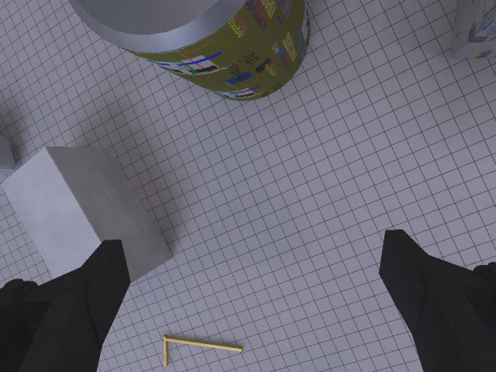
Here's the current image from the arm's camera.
(1) you're the gripper. is the block @ (83,210) less than 5 centimetres from your fingertips?
Solution: no
(2) What do the fingertips have to move, sideways, up/down and forward/back, to reach the hex key @ (196,343)?
Solution: 3.5 centimetres left, 11.7 centimetres down, 6.5 centimetres forward
(3) Relative move from jaws to point (236,60)?
Solution: 0.6 centimetres left, 5.9 centimetres up, 4.1 centimetres forward
